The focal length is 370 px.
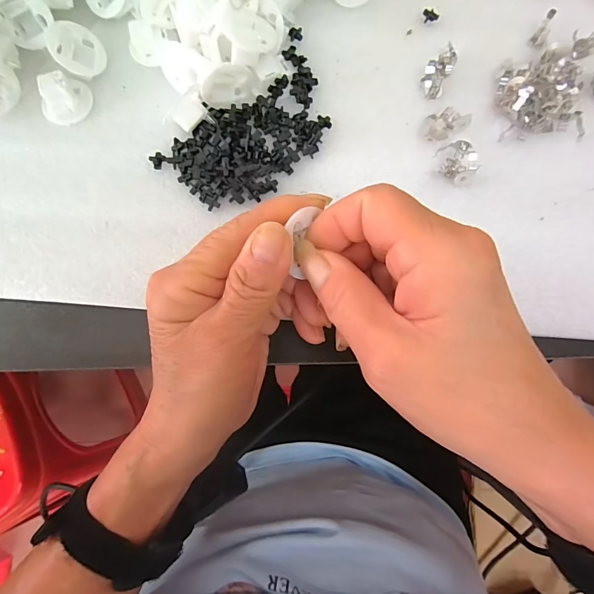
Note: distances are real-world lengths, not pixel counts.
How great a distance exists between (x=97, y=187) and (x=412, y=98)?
0.696 ft

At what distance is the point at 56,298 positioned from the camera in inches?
8.84

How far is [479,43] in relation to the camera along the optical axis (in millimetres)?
244

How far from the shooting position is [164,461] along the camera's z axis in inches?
6.61

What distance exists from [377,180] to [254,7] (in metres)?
0.127

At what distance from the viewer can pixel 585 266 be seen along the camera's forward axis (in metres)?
0.218

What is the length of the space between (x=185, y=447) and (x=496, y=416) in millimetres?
128

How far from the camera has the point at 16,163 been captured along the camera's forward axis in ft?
0.784

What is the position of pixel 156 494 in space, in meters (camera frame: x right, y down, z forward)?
(-0.068, 0.095, 0.176)

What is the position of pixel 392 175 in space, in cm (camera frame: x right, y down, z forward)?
(6.0, -7.7, 23.1)

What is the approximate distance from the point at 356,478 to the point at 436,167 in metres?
0.248

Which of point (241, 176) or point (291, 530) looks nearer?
point (241, 176)

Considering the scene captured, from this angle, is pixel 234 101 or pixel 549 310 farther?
pixel 234 101

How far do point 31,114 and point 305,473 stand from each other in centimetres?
33.7

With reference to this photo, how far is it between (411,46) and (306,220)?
171 millimetres

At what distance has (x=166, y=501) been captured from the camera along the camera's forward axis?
182 millimetres

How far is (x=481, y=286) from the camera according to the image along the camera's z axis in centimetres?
11.7

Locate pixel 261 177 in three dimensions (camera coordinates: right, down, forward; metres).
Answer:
(-0.022, -0.075, 0.230)

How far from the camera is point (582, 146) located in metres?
0.229

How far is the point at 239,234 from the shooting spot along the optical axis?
0.518 feet
